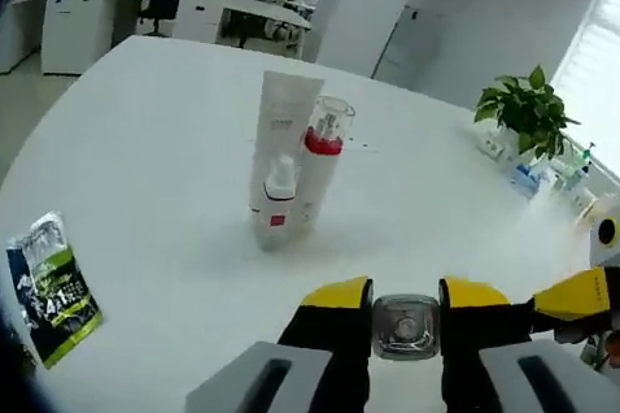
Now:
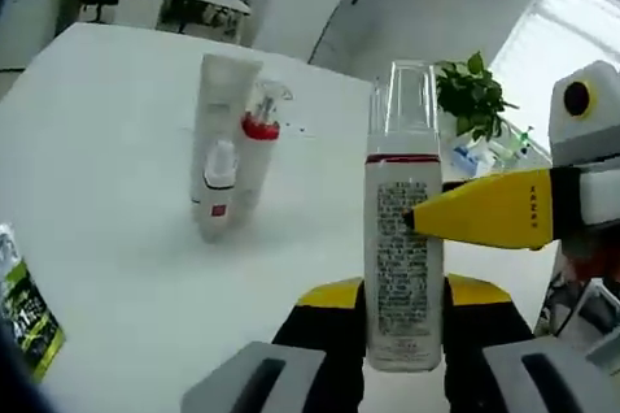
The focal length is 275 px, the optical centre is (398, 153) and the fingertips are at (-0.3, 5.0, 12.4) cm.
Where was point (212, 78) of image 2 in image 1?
[272, 95]
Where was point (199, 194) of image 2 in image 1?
[259, 204]
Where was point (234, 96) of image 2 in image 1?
[295, 113]
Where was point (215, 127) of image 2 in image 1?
[277, 142]
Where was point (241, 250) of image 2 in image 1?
[300, 259]
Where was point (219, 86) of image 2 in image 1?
[281, 102]
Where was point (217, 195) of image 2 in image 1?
[277, 206]
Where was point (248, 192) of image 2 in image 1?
[309, 205]
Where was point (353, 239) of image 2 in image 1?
[417, 256]
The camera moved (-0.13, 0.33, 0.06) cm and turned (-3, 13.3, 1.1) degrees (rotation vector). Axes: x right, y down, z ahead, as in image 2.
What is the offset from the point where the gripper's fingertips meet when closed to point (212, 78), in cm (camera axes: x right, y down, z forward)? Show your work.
Same point in image 1: (272, 95)
Lens distortion: too large to triangulate
Depth by eye ≈ 18.0 cm
Right of the camera ≈ -15.2 cm
Down from the camera ≈ -6.1 cm
From the fingertips = (right, down, depth) − fingertips = (-15.2, -6.1, 18.0) − (-0.3, 5.0, 12.4) = (-14.9, -11.1, 5.6) cm
Would the fingertips close on that exact spot? no
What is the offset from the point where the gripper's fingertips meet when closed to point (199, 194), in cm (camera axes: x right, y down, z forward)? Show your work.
Same point in image 1: (259, 204)
Lens distortion: too large to triangulate
Depth by eye ≈ 21.8 cm
Right of the camera ≈ -19.9 cm
Down from the camera ≈ 4.0 cm
From the fingertips = (right, down, depth) − fingertips = (-19.9, 4.0, 21.8) − (-0.3, 5.0, 12.4) = (-19.6, -1.0, 9.4) cm
Would the fingertips close on that exact spot? no
